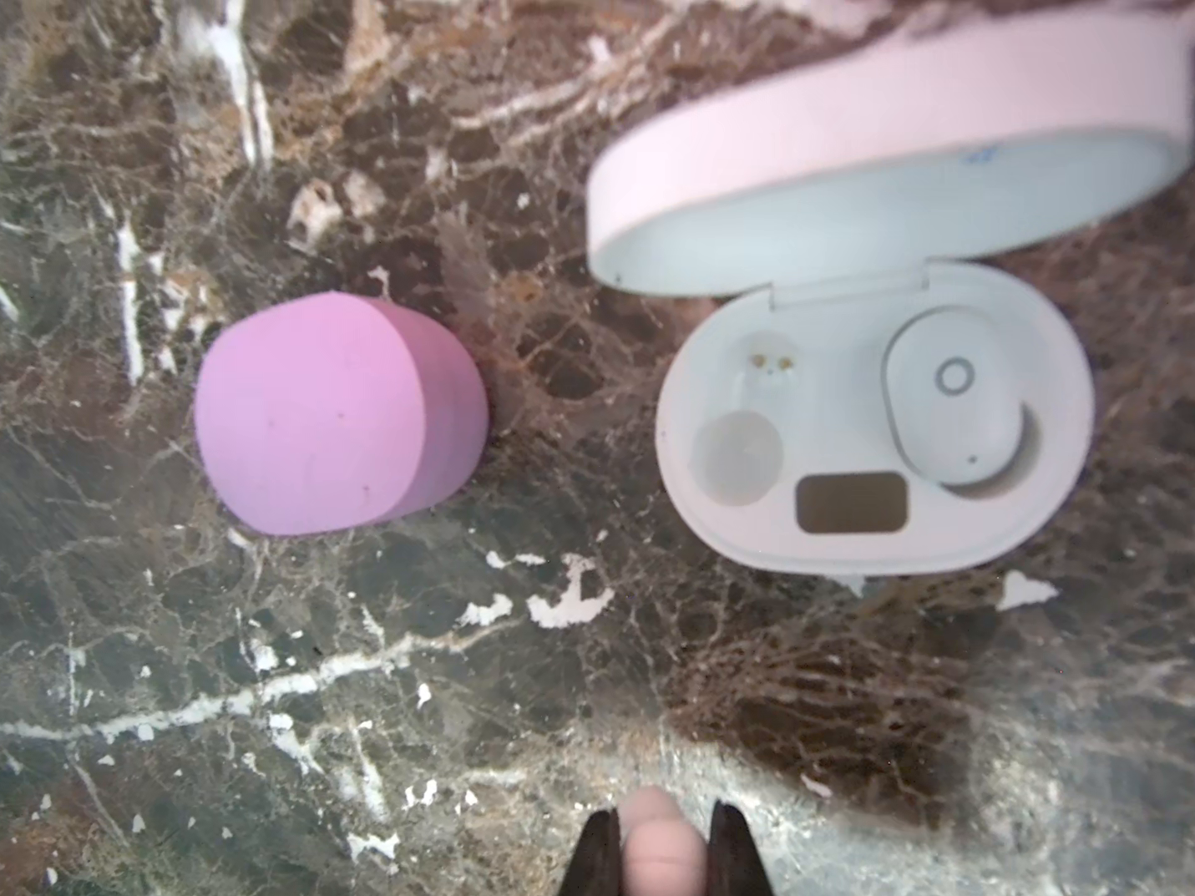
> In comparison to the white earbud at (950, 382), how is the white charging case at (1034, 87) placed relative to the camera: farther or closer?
closer
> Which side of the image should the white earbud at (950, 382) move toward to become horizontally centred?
left
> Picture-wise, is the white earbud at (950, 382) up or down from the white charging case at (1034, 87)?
down
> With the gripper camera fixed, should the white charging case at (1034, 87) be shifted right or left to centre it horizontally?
left
